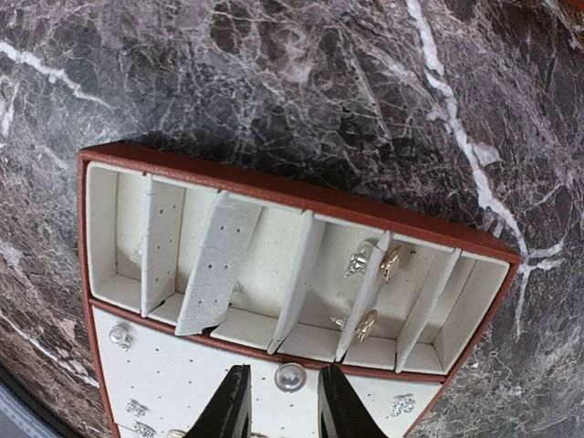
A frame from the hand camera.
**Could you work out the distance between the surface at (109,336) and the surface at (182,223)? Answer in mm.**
53 mm.

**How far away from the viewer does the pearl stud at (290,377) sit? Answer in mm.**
101 mm.

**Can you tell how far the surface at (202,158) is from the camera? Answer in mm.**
108 mm.

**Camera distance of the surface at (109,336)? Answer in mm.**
101 mm.

